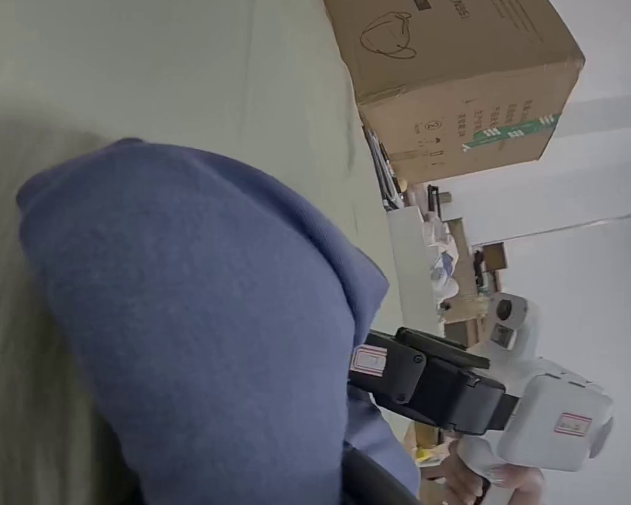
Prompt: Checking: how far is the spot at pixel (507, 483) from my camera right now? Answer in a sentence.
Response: The spot at pixel (507, 483) has a depth from the camera of 19.1 cm.

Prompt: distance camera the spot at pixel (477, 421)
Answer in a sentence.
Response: The distance from the camera to the spot at pixel (477, 421) is 17.9 cm.

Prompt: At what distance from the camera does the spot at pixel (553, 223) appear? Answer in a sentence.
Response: Relative to the camera, the spot at pixel (553, 223) sits at a depth of 267.1 cm.

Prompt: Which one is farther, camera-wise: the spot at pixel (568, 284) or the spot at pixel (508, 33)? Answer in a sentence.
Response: Looking at the spot at pixel (568, 284) and the spot at pixel (508, 33), the one further back is the spot at pixel (568, 284).

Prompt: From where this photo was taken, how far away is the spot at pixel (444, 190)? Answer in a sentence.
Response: The camera sees the spot at pixel (444, 190) at a depth of 286.8 cm.

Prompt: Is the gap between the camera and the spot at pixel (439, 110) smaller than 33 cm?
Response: No

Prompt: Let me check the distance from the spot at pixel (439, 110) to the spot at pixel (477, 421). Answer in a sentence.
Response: A string stretched from the spot at pixel (439, 110) to the spot at pixel (477, 421) would measure 65.9 cm.

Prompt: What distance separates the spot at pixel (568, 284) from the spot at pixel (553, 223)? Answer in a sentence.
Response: The straight-line distance between the spot at pixel (568, 284) and the spot at pixel (553, 223) is 54.4 cm.

